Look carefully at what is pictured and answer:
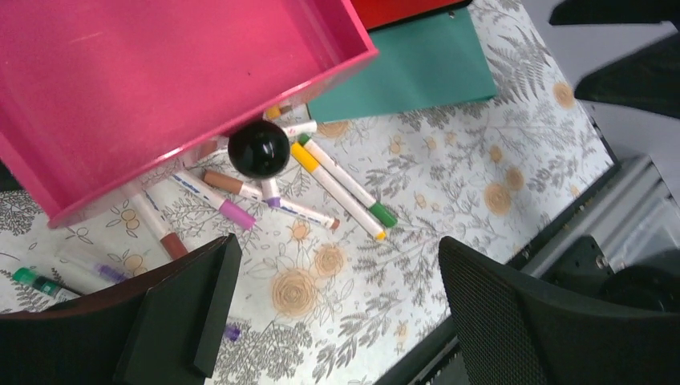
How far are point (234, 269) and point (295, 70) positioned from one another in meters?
0.12

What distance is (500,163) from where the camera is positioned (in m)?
0.42

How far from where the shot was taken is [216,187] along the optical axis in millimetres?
293

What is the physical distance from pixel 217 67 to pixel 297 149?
0.14 meters

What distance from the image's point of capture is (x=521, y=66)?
0.47m

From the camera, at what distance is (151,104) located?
17.0 cm

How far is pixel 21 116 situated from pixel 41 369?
0.442 ft

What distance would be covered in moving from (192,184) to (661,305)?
0.39 m

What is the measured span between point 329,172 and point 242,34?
16.1 centimetres

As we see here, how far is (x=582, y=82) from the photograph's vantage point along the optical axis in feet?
0.63

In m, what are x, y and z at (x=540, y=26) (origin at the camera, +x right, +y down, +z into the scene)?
(0.291, -0.249, 0.499)

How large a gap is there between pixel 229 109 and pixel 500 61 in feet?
1.33

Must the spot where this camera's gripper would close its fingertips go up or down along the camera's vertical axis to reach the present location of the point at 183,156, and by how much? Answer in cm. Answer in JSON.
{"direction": "up", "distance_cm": 3.7}

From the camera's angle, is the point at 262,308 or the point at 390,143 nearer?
the point at 262,308

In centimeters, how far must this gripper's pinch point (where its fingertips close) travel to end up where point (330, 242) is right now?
17.2

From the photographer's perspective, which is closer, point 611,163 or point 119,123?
point 119,123

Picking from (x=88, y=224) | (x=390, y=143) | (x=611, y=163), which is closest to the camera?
(x=88, y=224)

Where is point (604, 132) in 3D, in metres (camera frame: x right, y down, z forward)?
(0.416, -0.101, 0.540)

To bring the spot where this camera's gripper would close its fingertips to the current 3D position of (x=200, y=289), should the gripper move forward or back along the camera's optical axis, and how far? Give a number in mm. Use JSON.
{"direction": "back", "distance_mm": 41}

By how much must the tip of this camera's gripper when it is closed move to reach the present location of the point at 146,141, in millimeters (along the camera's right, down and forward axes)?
(-94, -46, 19)

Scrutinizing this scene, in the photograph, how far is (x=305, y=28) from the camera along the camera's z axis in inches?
8.06

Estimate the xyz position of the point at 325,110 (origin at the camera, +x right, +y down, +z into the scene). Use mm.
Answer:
(-16, -85, 342)

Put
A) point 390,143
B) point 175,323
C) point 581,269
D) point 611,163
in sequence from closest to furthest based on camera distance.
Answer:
point 175,323 < point 390,143 < point 581,269 < point 611,163

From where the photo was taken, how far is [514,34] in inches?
18.74

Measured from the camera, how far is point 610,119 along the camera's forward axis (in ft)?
1.78

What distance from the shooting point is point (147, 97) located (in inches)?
6.65

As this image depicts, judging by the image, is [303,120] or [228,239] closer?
[228,239]
